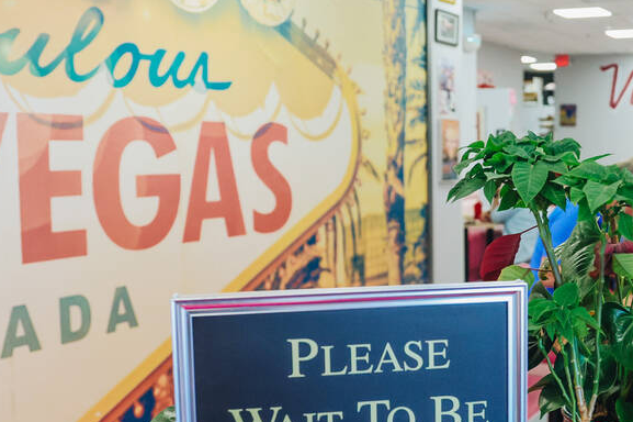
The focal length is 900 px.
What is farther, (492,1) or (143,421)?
(492,1)

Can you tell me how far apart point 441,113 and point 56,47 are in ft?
11.7

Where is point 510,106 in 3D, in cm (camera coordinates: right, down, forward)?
(333, -180, 1539)

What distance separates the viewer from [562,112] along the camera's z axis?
17336mm

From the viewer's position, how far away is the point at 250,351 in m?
1.02

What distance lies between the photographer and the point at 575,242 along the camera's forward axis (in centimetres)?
124

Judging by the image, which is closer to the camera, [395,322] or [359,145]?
[395,322]

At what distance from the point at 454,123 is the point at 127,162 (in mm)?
3502

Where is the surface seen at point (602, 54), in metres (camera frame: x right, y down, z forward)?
(5.35, -2.93, 16.69)

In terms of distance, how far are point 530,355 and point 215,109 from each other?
346 cm

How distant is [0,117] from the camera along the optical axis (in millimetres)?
3571

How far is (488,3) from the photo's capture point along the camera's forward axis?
35.8ft

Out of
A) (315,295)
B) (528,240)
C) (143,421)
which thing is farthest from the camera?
(528,240)

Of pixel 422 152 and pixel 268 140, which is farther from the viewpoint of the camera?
pixel 422 152

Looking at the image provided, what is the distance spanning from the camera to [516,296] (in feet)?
3.44

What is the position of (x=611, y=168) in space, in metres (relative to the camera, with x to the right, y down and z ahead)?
(0.38, -0.05, 1.13)

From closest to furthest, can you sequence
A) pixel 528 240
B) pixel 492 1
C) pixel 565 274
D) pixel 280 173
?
pixel 565 274 → pixel 280 173 → pixel 528 240 → pixel 492 1

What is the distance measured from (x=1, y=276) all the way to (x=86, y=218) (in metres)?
0.48

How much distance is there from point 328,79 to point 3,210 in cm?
243

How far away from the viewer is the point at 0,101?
3.58 metres

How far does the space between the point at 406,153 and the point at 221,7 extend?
82.8 inches

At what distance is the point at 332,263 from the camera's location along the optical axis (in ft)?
18.2

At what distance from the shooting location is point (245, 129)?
189 inches
